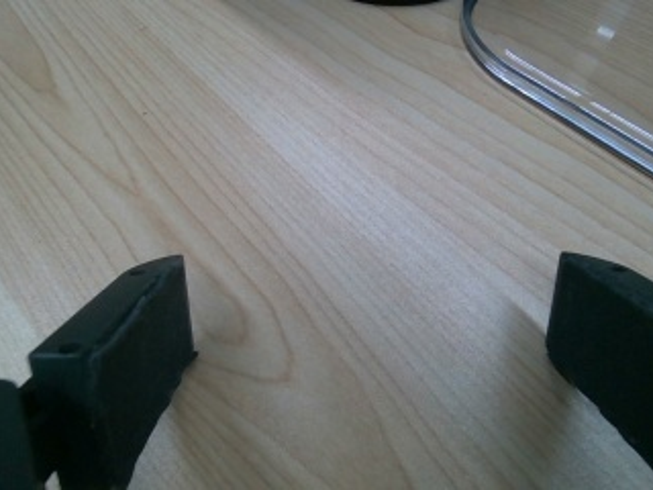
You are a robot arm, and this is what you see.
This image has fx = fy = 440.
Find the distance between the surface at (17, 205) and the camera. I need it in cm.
I'd say 11.7 cm.
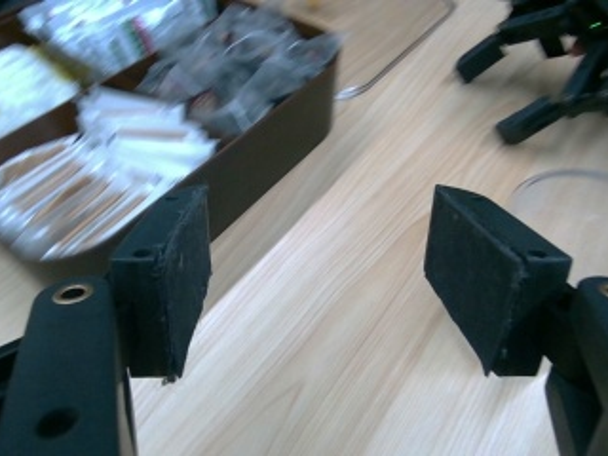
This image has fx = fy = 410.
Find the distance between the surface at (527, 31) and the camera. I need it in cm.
I'd say 33.0 cm.
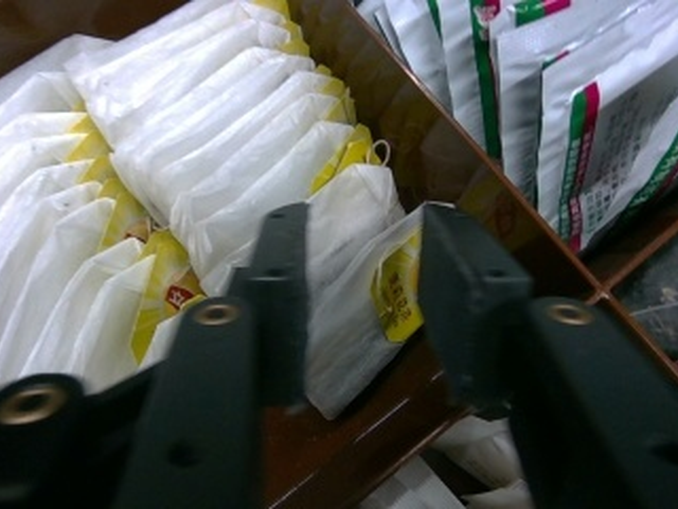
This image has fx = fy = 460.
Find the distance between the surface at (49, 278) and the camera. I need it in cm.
I'd say 9.9 cm.
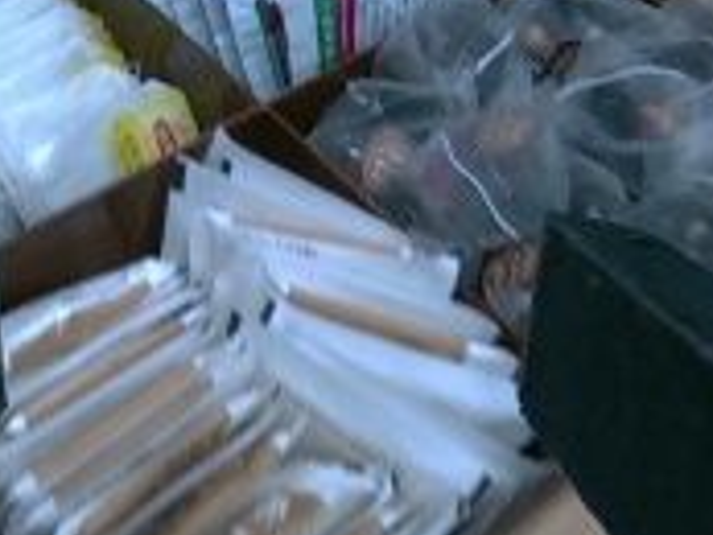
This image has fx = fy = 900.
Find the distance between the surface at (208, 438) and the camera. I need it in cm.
I'd say 18.9 cm.
